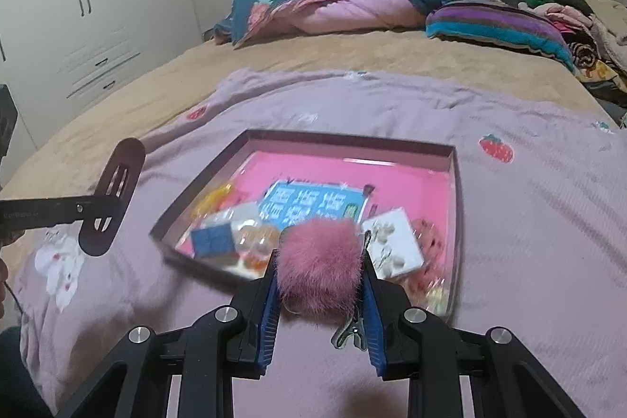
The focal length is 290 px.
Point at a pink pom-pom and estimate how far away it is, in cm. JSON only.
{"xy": [321, 251], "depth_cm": 9.9}
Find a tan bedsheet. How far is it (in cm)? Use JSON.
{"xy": [70, 161], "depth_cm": 57.7}
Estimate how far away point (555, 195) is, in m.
0.276
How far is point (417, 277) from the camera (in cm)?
21.3
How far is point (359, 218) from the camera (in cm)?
30.6
